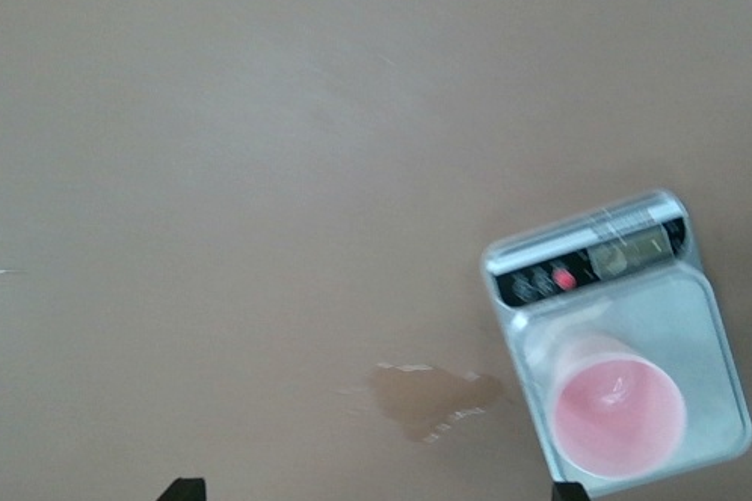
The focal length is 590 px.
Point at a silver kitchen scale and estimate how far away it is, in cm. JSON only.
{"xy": [603, 298], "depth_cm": 41.2}
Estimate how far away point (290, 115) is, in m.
0.432
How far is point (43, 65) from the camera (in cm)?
43.9
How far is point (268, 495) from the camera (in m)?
0.492
